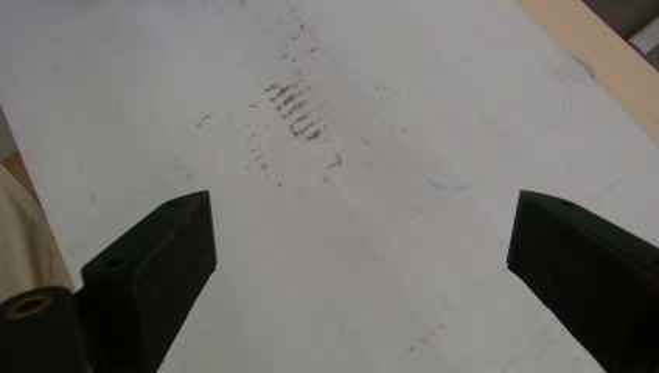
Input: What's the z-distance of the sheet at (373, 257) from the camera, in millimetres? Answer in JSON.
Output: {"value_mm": 286}
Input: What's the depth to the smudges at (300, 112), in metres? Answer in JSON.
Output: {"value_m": 0.325}
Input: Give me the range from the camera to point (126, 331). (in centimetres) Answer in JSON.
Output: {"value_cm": 6.2}
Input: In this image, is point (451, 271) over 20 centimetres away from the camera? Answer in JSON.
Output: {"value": true}
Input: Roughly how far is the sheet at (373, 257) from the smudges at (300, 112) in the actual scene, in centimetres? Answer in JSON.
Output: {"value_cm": 15.1}
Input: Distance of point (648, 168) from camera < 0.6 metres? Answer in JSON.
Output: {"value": true}
